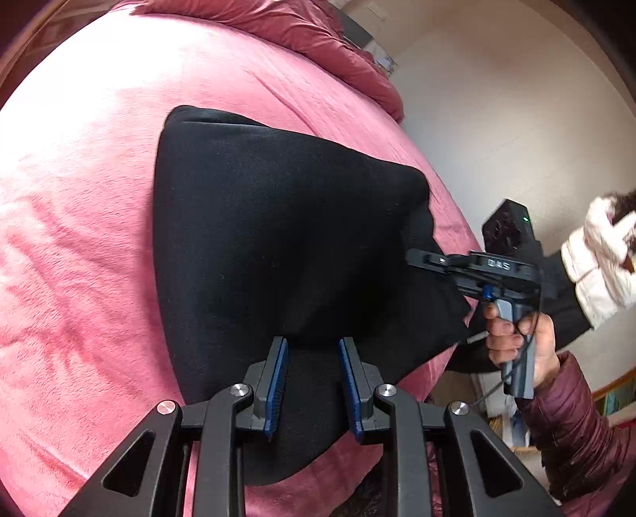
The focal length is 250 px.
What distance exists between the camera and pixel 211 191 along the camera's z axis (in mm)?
131

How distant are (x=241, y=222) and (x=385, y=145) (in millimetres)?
676

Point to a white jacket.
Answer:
[596,259]

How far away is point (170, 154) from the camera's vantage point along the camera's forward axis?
12.3cm

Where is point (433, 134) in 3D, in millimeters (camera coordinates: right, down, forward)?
(992, -1170, 1575)

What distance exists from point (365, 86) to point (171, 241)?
1.331m

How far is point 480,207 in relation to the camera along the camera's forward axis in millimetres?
1501

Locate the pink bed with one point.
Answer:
(80, 239)

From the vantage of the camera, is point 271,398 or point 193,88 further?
point 193,88

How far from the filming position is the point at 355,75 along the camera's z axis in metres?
0.880

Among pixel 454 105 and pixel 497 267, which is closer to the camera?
pixel 497 267

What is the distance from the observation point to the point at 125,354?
0.103 metres

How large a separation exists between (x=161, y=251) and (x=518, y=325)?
316 millimetres

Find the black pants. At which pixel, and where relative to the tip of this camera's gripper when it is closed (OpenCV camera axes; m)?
(278, 247), offset (-0.020, -0.053, 0.018)

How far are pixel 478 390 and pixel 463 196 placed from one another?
5.021 feet

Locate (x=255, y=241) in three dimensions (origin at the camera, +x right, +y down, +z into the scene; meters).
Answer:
(-0.033, -0.021, 0.138)

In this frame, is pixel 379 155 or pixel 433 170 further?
pixel 433 170

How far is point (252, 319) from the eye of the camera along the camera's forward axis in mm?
138

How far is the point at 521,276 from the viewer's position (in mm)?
151

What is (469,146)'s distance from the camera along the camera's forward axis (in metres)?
1.415
